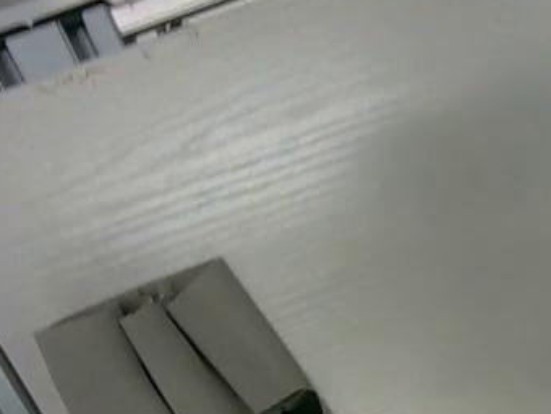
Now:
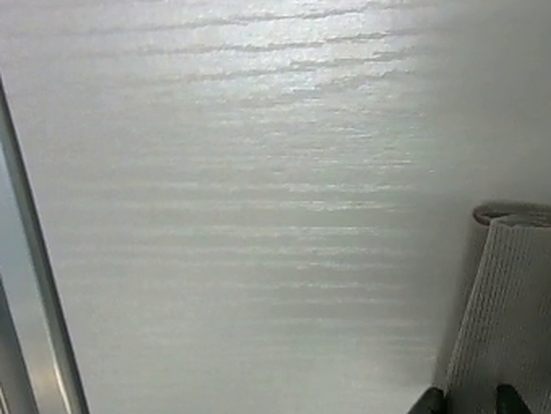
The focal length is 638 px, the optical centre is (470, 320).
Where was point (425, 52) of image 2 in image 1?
[161, 120]
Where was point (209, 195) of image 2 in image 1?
[70, 247]
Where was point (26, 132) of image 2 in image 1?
out of view
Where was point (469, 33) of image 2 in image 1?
[181, 100]
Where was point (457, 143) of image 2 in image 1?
[201, 163]
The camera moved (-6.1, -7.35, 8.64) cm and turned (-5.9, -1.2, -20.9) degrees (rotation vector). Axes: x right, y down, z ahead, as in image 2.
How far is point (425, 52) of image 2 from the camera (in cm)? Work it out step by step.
Same point in image 1: (161, 120)
Lens distortion: small
With the camera's turn undone = (161, 120) rotated by (5.9, 1.2, 20.9) degrees = (270, -52)
Shift in x = 270 - 425 = -155 px
Pixels from centre = 270 - 470 = -200 px
Depth = (focal length * move right - pixels from centre * move ahead) / shift = (638 * (-6.1) - (-200) * 8.64) / (-155) = (-3891.8 - (-1728)) / (-155) = -2163.8 / (-155) = 14.0 cm
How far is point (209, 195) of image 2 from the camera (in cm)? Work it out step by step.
Same point in image 1: (70, 247)
Lens distortion: small
With the camera's turn undone = (70, 247) rotated by (5.9, 1.2, 20.9) degrees = (142, 43)
Shift in y = 43 - 195 = -152 px
Pixels from centre = 43 - 320 = -277 px
Depth = (focal length * move down - pixels from centre * move ahead) / shift = (638 * (-7.35) - (-277) * 8.64) / (-152) = (-4689.3 - (-2393.28)) / (-152) = -2296.02 / (-152) = 15.1 cm
